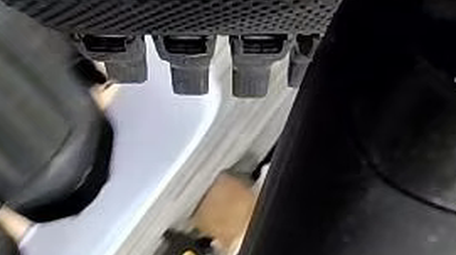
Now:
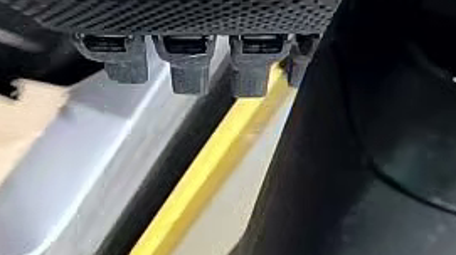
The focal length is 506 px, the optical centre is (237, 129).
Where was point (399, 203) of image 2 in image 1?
on the gripper
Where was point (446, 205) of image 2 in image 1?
on the gripper
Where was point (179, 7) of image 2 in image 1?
on the gripper
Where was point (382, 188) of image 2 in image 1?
on the gripper
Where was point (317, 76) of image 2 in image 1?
on the gripper
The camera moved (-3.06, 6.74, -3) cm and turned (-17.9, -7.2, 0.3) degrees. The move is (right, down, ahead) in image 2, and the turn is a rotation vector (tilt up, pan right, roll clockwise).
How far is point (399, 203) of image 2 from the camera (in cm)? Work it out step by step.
In image 1: it moves with the camera, so can't triangulate
Depth ≈ 5.7 cm
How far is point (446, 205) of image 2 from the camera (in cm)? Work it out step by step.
In image 1: it moves with the camera, so can't triangulate
Depth ≈ 5.6 cm
